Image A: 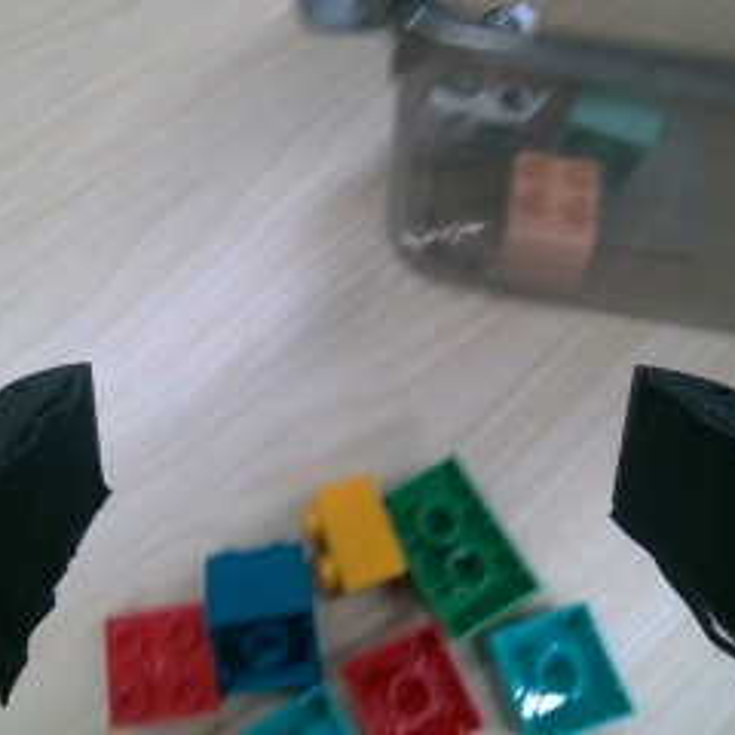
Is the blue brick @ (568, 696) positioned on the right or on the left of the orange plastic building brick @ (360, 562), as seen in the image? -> Right.
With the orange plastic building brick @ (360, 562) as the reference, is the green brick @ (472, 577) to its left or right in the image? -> Right.
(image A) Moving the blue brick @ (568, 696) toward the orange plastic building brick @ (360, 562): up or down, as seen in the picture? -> Up.
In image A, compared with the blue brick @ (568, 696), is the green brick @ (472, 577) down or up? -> Up.
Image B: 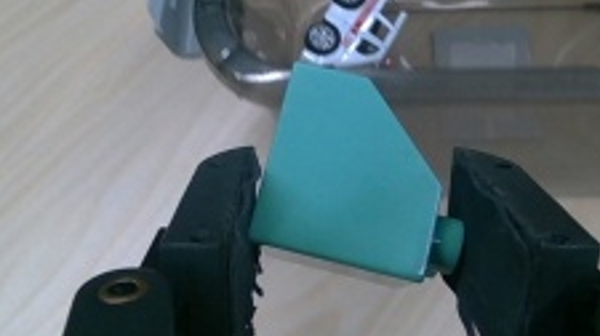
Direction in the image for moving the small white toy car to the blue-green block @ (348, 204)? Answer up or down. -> Down.
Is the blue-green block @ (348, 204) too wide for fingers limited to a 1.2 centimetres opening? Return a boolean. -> True
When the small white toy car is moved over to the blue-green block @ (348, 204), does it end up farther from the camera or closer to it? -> Closer.
